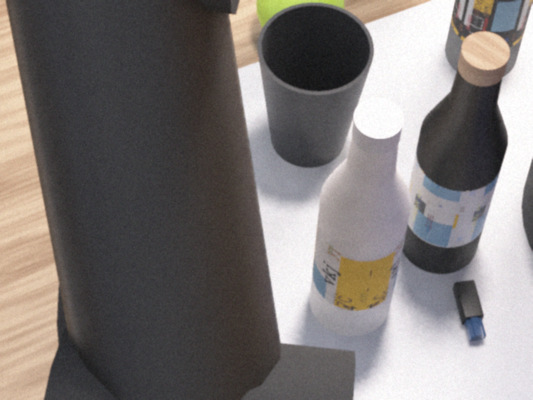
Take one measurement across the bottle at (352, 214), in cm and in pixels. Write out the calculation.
Real size ~ 5.8 cm
Edge pixels: (319, 208), (406, 225)
Size in the image = sqrt((406 - 319)**2 + (225 - 208)**2) = 89 px
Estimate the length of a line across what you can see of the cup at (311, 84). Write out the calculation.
Real size ~ 7.8 cm
Edge pixels: (264, 92), (367, 76)
Size in the image = sqrt((367 - 264)**2 + (92 - 76)**2) = 104 px
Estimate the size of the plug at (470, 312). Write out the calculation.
Real size ~ 4.7 cm
Edge pixels: (462, 281), (478, 340)
Size in the image = sqrt((478 - 462)**2 + (340 - 281)**2) = 61 px
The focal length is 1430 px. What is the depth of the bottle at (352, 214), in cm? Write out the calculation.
Depth = focal length * real size / size in the image = 1430 * 5.8 / 89 = 93.2 cm
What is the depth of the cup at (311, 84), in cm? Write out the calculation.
Depth = focal length * real size / size in the image = 1430 * 7.8 / 104 = 107.2 cm
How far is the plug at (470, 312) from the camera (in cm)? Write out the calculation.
Depth = focal length * real size / size in the image = 1430 * 4.7 / 61 = 110.2 cm
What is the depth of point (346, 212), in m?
0.911
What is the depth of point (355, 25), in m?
1.051
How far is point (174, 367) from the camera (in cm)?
48.2
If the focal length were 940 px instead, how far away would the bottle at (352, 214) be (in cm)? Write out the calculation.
Depth = focal length * real size / size in the image = 940 * 5.8 / 89 = 61.3 cm
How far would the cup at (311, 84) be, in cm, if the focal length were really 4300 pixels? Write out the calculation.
Depth = focal length * real size / size in the image = 4300 * 7.8 / 104 = 322.5 cm
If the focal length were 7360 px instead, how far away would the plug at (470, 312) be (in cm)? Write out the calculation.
Depth = focal length * real size / size in the image = 7360 * 4.7 / 61 = 567.1 cm
